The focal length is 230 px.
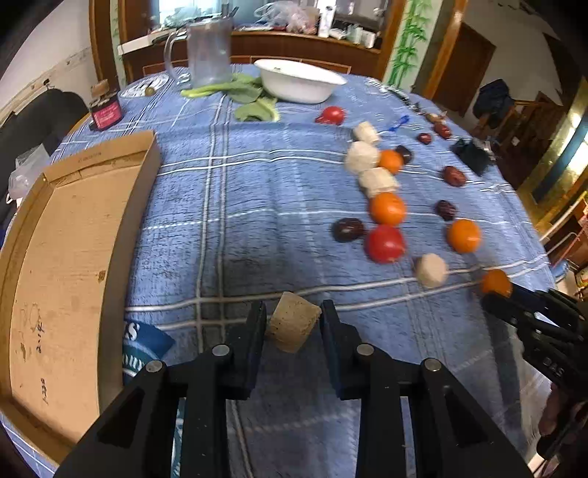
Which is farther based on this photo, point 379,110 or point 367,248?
point 379,110

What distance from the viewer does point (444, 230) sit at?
0.672 feet

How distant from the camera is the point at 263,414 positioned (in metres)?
0.105

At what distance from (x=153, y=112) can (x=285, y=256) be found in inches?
13.55

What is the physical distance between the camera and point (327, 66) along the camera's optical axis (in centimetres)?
68.6

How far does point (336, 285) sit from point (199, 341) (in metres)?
0.100

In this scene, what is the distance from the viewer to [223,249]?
0.160 m

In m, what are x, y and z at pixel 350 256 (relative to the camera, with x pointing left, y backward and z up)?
(-0.045, -0.172, -0.007)

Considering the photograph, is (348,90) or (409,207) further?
(348,90)

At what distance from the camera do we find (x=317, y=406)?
0.111 meters

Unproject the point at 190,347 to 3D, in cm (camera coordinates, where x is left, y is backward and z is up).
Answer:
(6.4, -12.0, -6.2)

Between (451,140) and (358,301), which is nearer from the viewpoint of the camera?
(358,301)

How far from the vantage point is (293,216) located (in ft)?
0.609

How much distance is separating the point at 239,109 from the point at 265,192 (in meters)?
0.182

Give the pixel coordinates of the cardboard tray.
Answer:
(66,265)

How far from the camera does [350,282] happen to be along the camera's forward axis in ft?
0.524

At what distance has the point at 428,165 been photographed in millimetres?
272

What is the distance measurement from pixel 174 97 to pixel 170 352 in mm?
420
